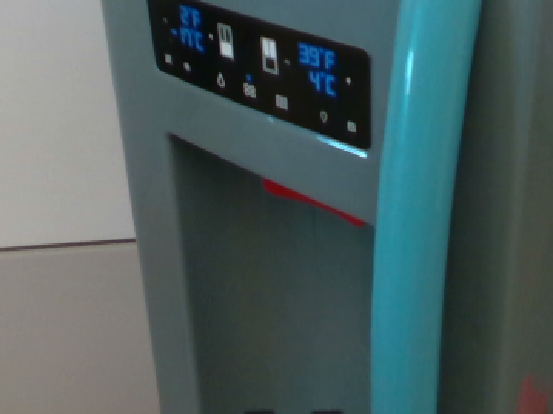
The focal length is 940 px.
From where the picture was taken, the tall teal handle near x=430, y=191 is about 0.209 meters away.
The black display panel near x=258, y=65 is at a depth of 0.260 meters.
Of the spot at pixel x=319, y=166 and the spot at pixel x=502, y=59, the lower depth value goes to the spot at pixel x=502, y=59.
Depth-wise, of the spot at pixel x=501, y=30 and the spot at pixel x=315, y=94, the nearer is the spot at pixel x=501, y=30.
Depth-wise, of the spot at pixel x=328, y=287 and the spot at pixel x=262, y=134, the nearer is the spot at pixel x=262, y=134.
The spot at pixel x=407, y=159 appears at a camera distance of 0.206 meters.
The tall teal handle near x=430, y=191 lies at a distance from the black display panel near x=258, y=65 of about 0.074 meters.
